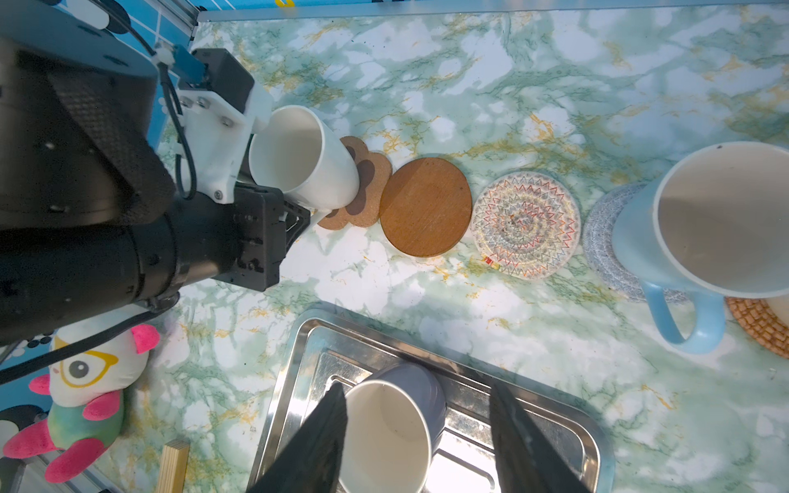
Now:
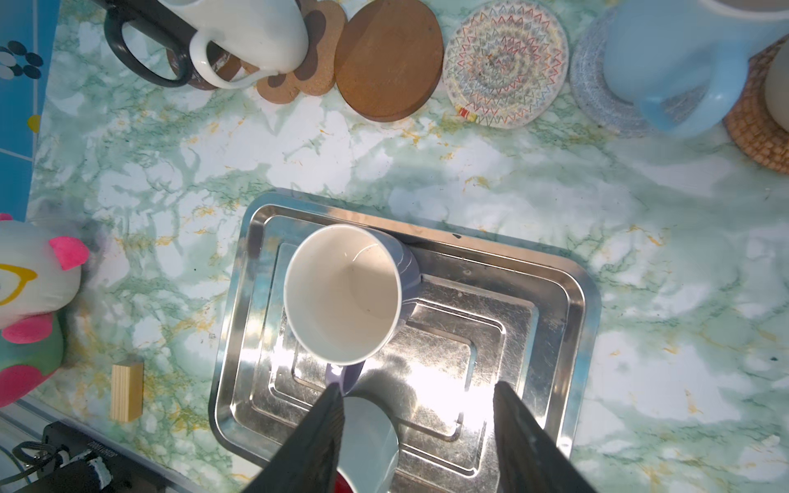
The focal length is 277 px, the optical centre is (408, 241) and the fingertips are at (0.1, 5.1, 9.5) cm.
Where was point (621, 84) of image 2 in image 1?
[627, 262]
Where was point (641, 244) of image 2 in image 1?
[653, 405]
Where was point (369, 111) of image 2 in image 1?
[406, 250]
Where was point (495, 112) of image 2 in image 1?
[516, 265]
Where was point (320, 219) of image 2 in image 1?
[358, 337]
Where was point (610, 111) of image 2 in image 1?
[619, 278]
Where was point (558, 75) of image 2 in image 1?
[572, 241]
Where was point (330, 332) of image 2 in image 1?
[361, 456]
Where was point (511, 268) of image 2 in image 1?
[529, 410]
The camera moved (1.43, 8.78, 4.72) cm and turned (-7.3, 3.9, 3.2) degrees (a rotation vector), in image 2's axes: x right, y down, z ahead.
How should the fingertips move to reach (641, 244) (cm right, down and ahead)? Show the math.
Same point in image 1: (653, 405)
Lens distortion: small, but non-square pixels can throw off triangulation
Depth ≈ 22.4 cm
Right of the camera = (x - centre x) * depth / focal length = (641 - 408) * 22.4 / 277 = 18.8 cm
Down from the camera = (y - centre y) * depth / focal length = (244 - 241) * 22.4 / 277 = 0.2 cm
Offset = (right, down, depth) - fingertips = (18.8, 0.2, 22.4) - (0.1, 5.1, 9.5) = (18.7, -4.9, 12.9) cm
Between the fingers? no
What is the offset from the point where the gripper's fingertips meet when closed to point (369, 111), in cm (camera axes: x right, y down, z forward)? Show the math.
Same point in image 1: (406, 250)
Lens distortion: small, but non-square pixels can throw off triangulation
Depth ≈ 27.2 cm
Right of the camera ≈ -3.9 cm
Down from the camera ≈ -12.0 cm
Offset = (right, down, depth) - fingertips = (-3.9, -12.0, 27.2) - (0.1, 5.1, 9.5) = (-4.0, -17.1, 17.7) cm
Between the fingers? no
